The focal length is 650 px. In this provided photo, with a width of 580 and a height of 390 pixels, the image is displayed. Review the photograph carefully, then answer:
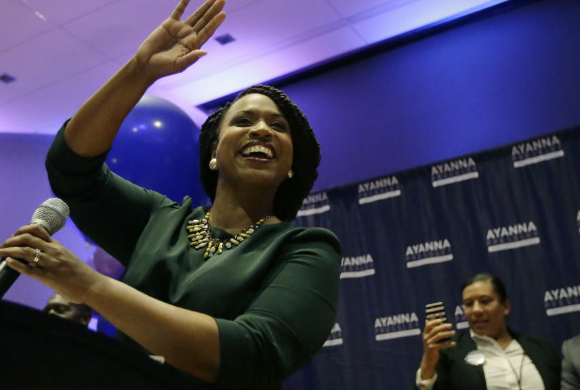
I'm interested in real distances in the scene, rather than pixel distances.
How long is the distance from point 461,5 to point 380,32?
61 cm

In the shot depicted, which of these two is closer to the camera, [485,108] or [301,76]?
[485,108]

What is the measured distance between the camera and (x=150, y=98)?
345cm

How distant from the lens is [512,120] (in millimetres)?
4382

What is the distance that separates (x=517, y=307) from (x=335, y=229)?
1310mm

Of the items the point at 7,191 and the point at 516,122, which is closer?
the point at 516,122

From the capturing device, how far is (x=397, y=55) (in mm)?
4997

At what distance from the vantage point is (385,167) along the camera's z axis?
477 cm

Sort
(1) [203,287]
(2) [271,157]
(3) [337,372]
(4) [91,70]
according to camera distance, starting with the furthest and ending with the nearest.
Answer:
(4) [91,70] > (3) [337,372] > (2) [271,157] > (1) [203,287]

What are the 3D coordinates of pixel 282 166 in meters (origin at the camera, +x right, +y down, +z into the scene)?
(-0.02, -0.06, 1.38)

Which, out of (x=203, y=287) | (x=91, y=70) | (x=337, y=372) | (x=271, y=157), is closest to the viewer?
(x=203, y=287)

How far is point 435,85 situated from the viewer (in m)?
4.74

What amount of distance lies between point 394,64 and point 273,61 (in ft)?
3.13

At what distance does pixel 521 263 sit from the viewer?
12.8 ft

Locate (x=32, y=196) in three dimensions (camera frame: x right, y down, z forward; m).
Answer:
(-2.29, 0.02, 5.74)

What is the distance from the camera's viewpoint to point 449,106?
464 cm

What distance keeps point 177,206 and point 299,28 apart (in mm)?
3637

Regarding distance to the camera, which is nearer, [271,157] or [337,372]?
[271,157]

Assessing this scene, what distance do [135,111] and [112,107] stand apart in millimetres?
2255

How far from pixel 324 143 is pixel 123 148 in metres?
2.31

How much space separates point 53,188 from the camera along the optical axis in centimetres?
113

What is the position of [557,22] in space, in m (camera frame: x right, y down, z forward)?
(1.83, -1.18, 4.43)

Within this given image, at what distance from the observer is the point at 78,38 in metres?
4.56
